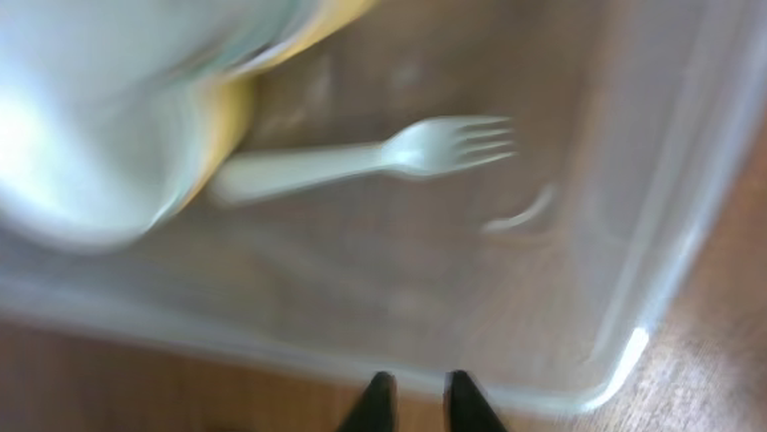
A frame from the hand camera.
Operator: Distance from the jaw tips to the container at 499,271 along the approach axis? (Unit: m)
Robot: 0.136
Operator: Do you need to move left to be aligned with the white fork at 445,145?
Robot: Nope.
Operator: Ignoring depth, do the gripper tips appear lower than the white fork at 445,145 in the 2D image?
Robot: Yep.
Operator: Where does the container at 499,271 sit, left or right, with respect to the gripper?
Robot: right
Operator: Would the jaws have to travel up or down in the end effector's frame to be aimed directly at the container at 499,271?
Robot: down
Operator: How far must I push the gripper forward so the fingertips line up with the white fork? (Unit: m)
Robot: 0.138
